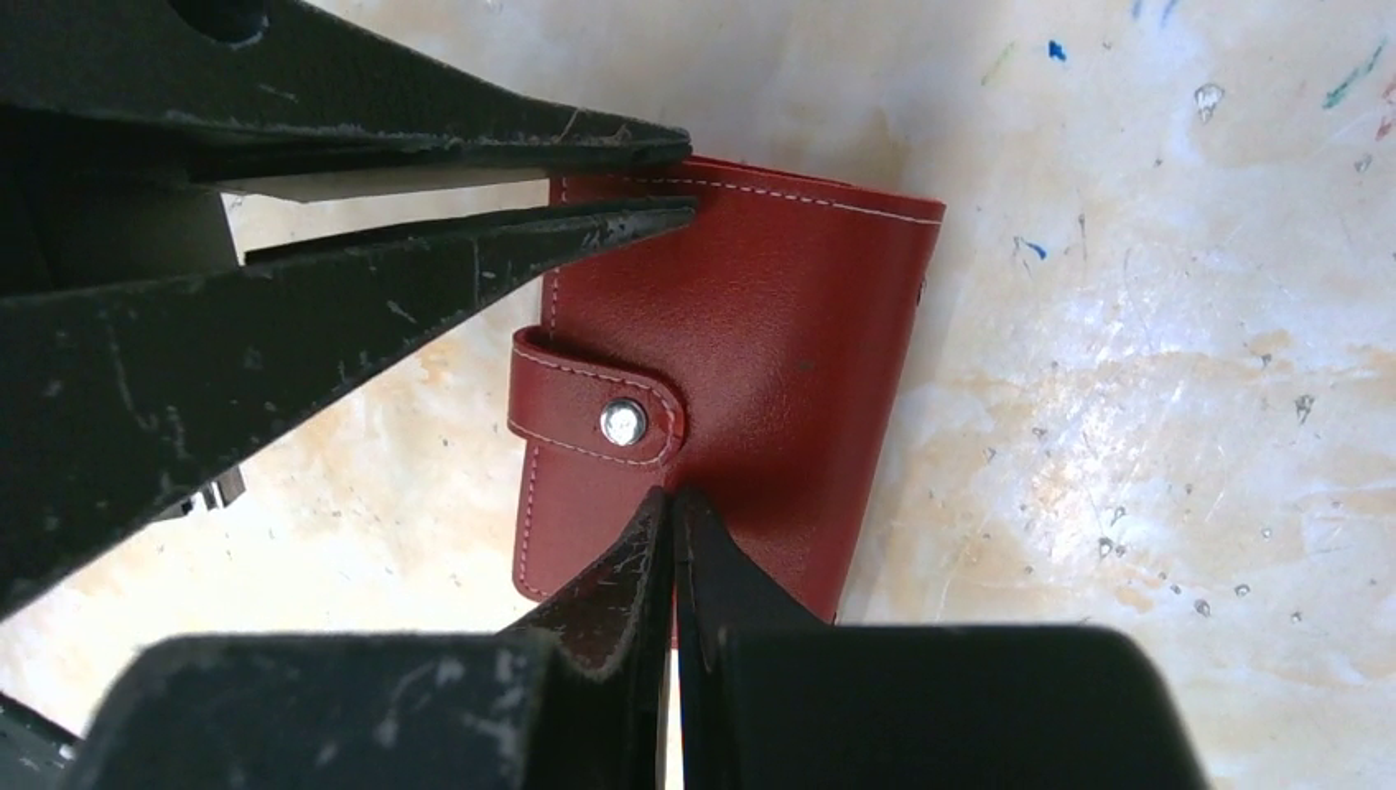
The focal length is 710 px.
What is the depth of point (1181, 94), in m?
0.120
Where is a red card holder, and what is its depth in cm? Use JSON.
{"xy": [730, 328], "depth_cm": 13.5}
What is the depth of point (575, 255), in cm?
10.8
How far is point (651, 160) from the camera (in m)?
0.124
